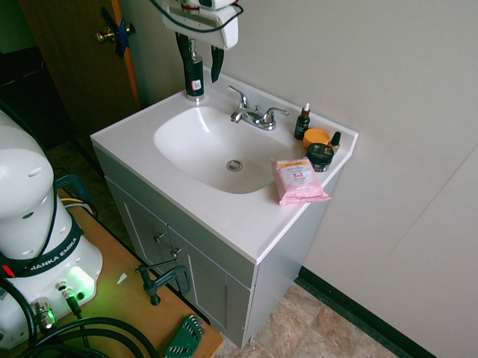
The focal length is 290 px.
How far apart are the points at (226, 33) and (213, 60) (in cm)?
8.4
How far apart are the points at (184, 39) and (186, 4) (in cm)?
11.1
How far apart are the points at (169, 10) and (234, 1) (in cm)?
16.6
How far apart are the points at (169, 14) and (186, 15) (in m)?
0.051
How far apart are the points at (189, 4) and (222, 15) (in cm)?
7.2
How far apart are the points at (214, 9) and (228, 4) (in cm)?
3.0
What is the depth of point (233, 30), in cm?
59.0
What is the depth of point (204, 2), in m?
0.556
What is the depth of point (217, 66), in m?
0.670
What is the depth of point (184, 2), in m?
0.574
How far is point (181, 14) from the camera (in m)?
0.633
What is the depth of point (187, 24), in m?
0.633
